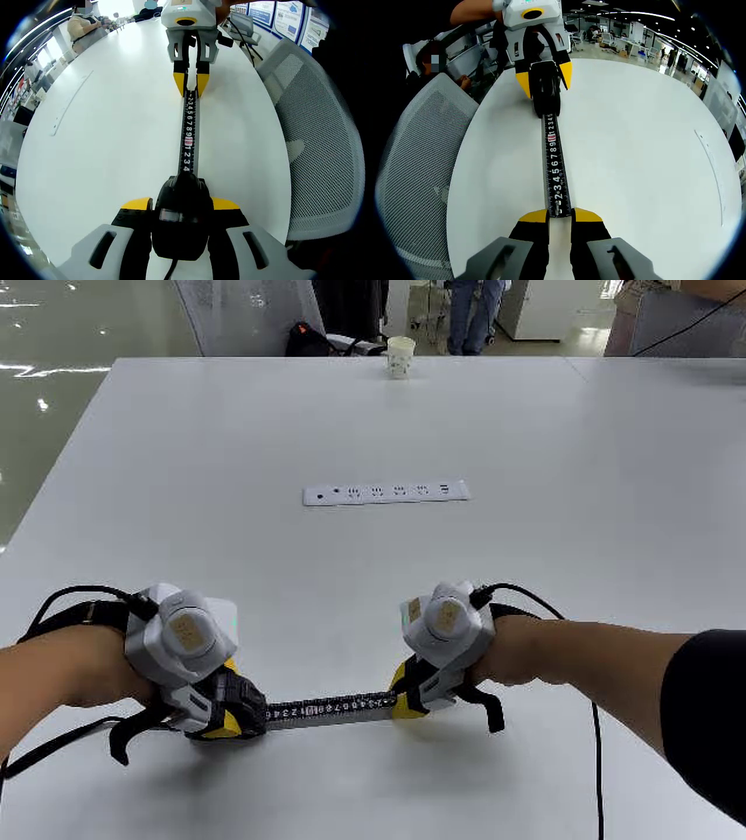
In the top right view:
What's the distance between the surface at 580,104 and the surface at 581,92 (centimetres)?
~4.1 centimetres
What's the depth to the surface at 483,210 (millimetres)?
~126 millimetres
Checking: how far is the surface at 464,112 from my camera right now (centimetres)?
~24.2 centimetres
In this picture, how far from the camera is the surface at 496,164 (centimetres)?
~16.3 centimetres
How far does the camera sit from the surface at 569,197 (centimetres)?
~13.4 centimetres
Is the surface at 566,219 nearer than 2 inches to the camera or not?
no
